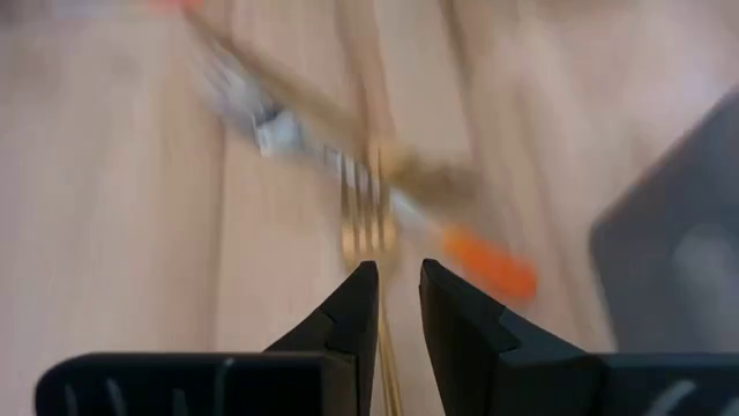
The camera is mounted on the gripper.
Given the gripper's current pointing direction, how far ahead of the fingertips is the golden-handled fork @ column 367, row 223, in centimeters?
7.1

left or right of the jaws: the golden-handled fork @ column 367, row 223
left

